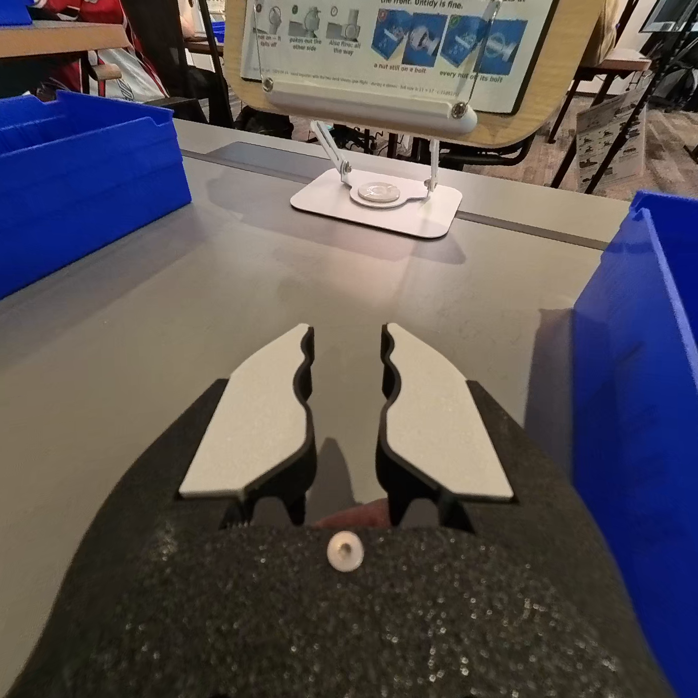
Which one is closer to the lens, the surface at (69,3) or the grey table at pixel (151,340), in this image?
The grey table at pixel (151,340)
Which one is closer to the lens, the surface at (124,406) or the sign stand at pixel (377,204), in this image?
The surface at (124,406)
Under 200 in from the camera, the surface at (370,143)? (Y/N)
Y
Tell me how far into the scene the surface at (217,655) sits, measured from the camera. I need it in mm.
39 mm
